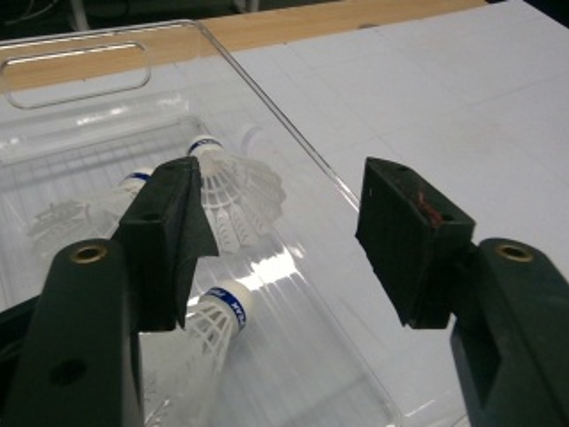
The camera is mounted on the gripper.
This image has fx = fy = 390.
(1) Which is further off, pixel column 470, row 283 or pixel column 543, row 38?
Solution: pixel column 543, row 38
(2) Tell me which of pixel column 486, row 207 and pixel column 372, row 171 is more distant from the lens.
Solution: pixel column 486, row 207
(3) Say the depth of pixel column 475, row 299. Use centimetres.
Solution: 7.8 cm
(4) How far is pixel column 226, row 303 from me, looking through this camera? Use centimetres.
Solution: 20.5 cm
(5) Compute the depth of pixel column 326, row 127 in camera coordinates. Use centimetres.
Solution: 32.6 cm
